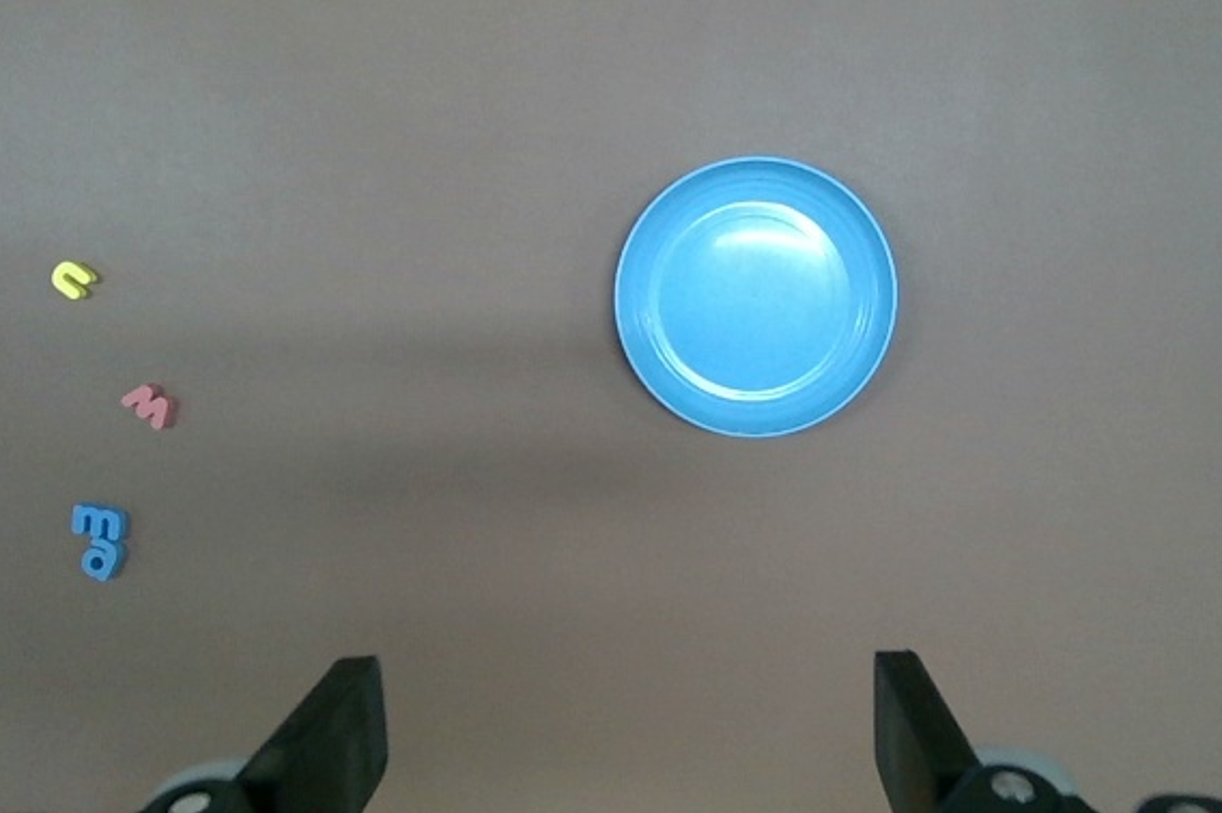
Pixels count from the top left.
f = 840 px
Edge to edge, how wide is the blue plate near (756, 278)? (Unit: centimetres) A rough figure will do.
20
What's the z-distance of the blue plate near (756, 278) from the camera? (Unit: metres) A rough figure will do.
0.60
